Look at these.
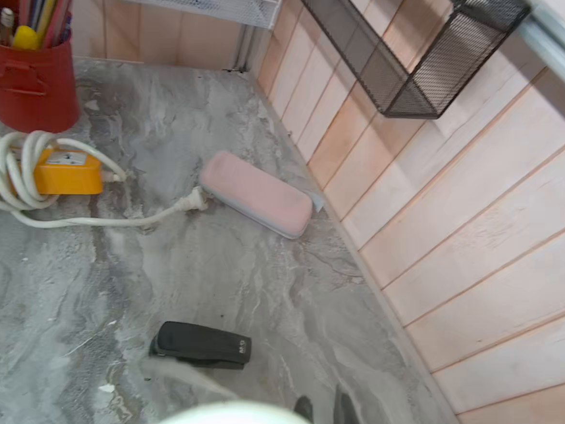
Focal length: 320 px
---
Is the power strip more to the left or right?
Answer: Left
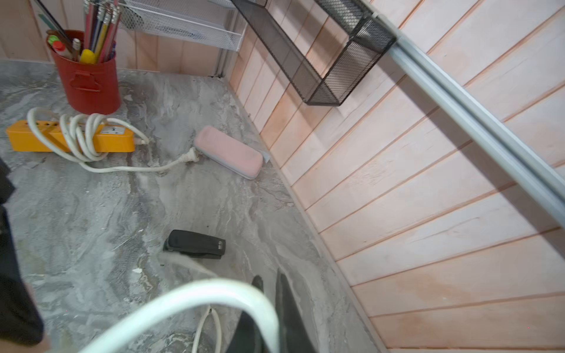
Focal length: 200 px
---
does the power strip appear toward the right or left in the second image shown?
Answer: Left
